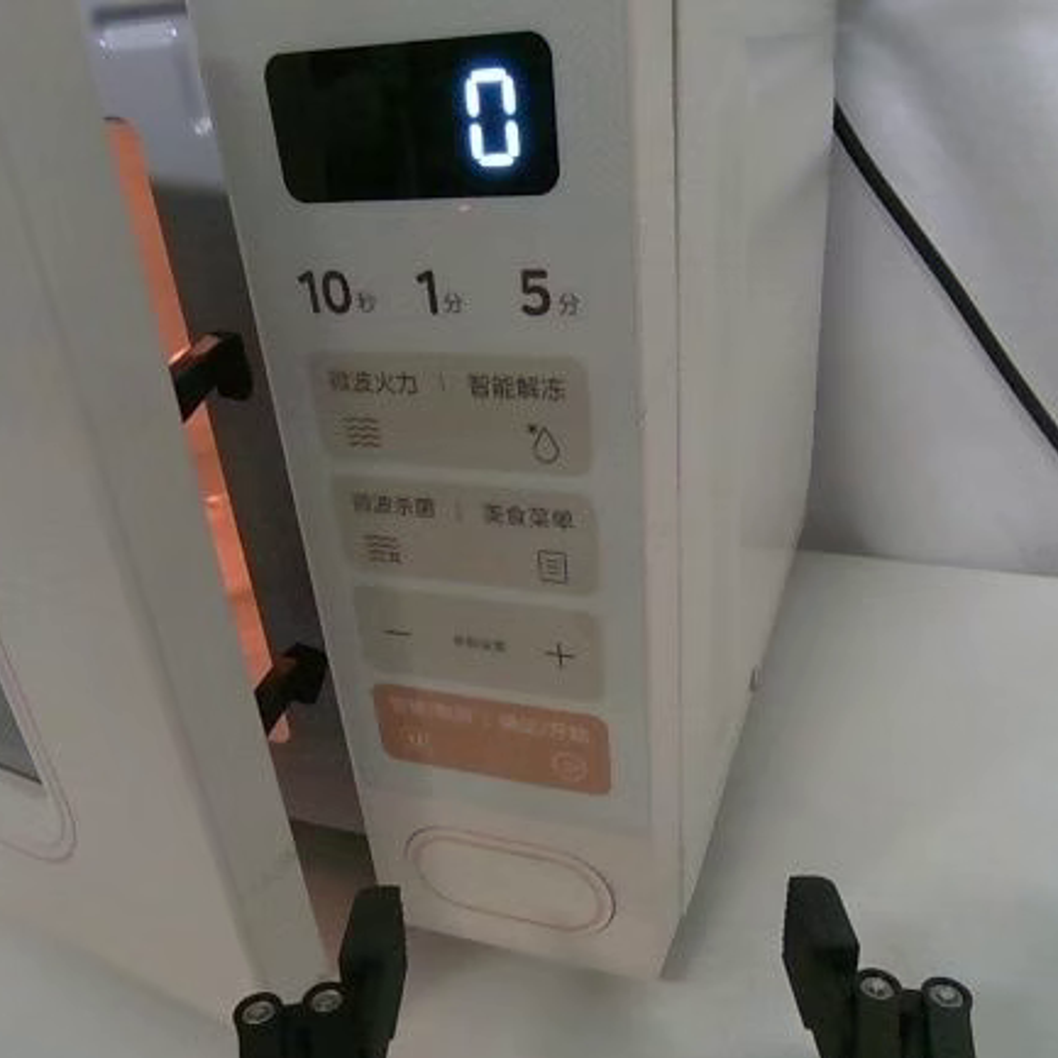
What size is the cream button along its longest edge? Reply in plain English. Answer: Along its longest axis, the cream button measures 56 mm.
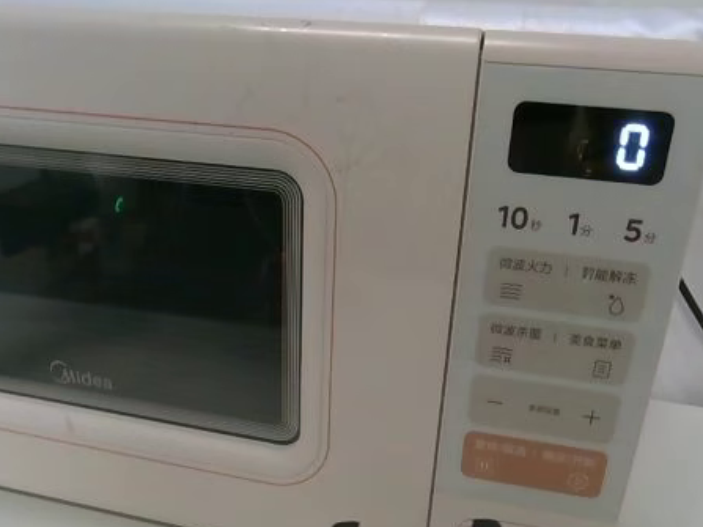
What size is the orange key along its longest edge? Reply in plain English. Answer: Along its longest axis, the orange key measures 59 mm.
